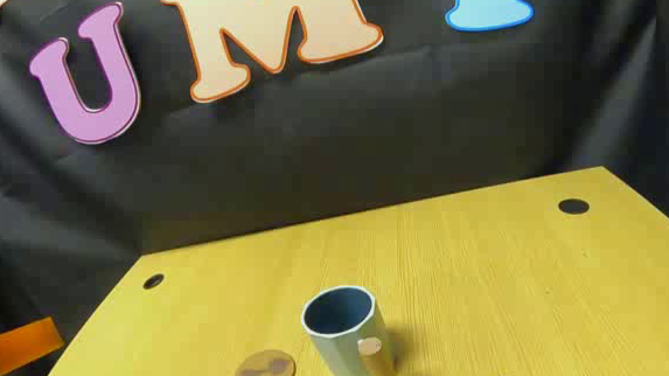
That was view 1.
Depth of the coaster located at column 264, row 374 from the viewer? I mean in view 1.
36.4 cm, roughly.
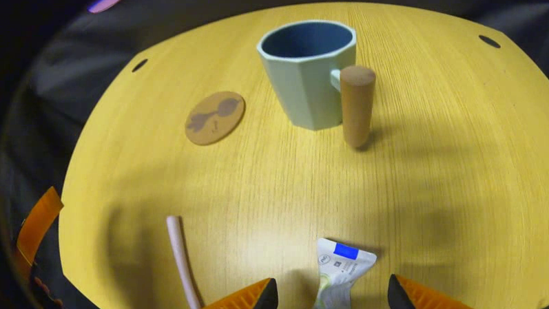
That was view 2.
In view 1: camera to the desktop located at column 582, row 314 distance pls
That's 32.2 cm.
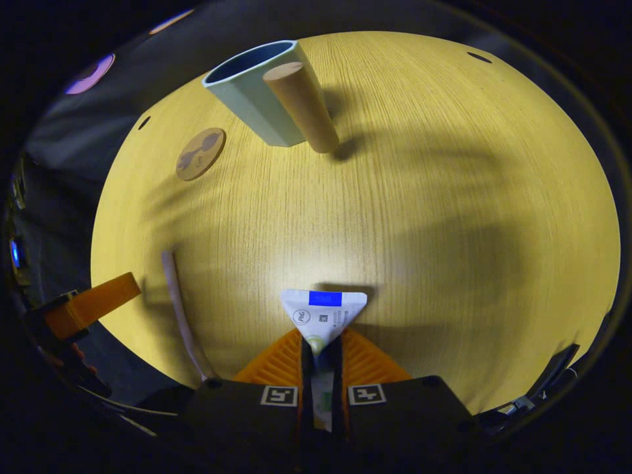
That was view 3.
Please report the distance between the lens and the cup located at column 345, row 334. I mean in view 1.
It's roughly 29.0 cm from the lens.
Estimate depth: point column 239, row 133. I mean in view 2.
22.0 cm.
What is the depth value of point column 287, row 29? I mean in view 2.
Depth: 14.7 cm.
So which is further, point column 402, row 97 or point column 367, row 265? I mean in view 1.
Point column 402, row 97 is further away.
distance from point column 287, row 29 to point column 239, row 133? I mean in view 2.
~11.9 cm
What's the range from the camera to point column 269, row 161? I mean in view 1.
Roughly 75.0 cm from the viewpoint.
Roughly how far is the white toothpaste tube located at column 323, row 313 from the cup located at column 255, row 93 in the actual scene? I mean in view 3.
It's about 15.3 cm.
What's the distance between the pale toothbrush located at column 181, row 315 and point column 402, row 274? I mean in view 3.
Looks like 19.5 cm.
